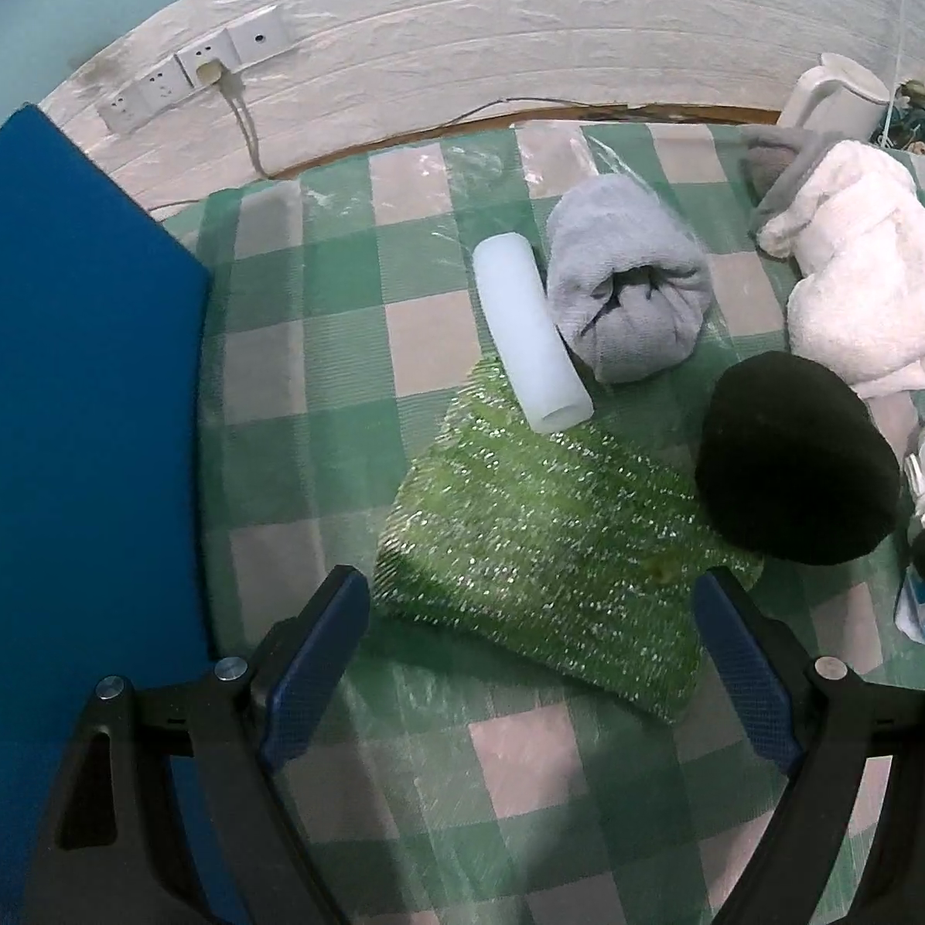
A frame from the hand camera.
Where should a robot be, right or left of the white towel at pixel column 899, row 298, to pull it away from the side edge of the picture it's nearest?
Left.
Suppose a half-photo thumbnail must exclude the grey cloth at pixel column 629, row 284. Which half, right or left, should it show?
Left.
